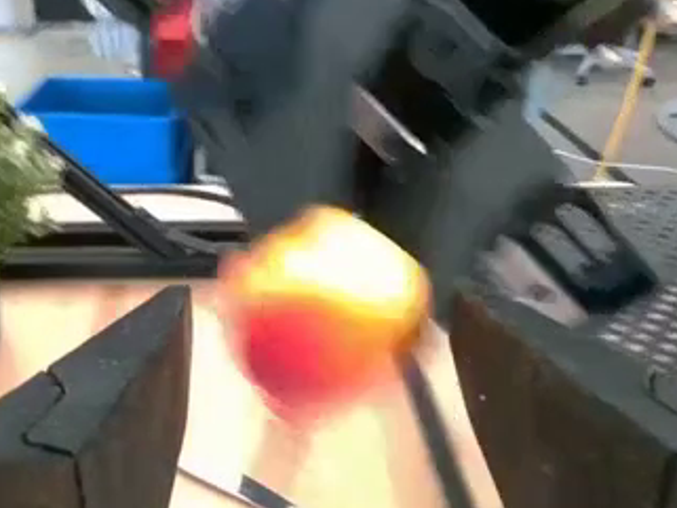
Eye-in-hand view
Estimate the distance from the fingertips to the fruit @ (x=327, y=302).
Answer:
9 millimeters.
